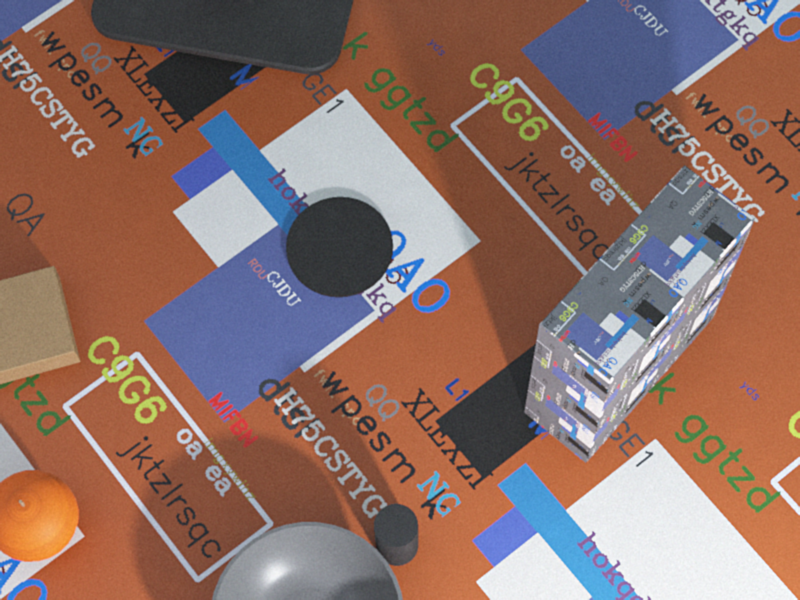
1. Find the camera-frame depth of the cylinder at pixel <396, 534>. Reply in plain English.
The z-distance from the camera to the cylinder at pixel <396, 534> is 1.34 m.
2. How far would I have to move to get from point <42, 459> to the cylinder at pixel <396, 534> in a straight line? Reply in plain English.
The estimated distance from the cylinder at pixel <396, 534> to point <42, 459> is 0.30 m.
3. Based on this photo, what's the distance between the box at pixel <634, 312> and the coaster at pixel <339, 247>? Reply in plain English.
distance from the box at pixel <634, 312> to the coaster at pixel <339, 247> is roughly 0.32 m
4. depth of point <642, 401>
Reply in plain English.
Point <642, 401> appears at a camera distance of 1.44 m.
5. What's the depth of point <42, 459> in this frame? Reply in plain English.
Point <42, 459> sits 1.43 m from the camera.
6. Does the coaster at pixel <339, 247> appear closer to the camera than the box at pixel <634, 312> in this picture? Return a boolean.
False
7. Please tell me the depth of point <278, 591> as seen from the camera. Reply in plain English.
Seen from the camera, point <278, 591> lies at a depth of 1.39 m.
